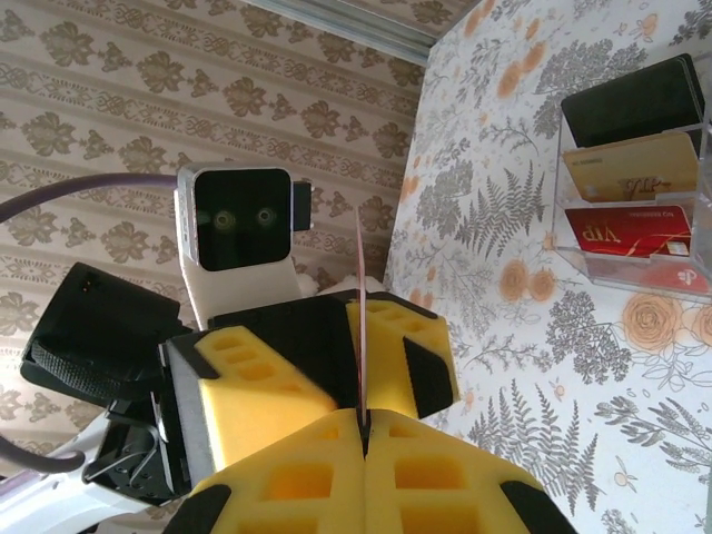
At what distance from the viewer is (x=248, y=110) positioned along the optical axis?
0.74m

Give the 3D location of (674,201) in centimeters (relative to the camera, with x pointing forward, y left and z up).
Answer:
(22.3, -16.4, 3.4)

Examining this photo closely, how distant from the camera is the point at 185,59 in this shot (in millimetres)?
710

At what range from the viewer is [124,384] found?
8.73 inches

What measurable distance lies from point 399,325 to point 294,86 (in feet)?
2.31

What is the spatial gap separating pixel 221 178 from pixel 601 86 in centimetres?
23.2

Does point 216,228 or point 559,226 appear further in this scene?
point 559,226

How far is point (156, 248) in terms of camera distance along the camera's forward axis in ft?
2.33

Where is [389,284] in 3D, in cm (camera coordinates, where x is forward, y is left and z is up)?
(72.3, -5.1, -2.9)

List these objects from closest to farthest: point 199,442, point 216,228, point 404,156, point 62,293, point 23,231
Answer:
1. point 199,442
2. point 216,228
3. point 62,293
4. point 23,231
5. point 404,156

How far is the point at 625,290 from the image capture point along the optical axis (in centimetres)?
29.5

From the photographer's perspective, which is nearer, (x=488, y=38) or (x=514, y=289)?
(x=514, y=289)

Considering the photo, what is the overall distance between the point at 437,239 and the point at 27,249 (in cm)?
61.9

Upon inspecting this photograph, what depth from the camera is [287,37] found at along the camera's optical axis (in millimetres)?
752

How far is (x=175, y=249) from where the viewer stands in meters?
0.72

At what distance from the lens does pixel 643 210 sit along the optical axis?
0.24 metres

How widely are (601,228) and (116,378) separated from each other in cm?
30.0
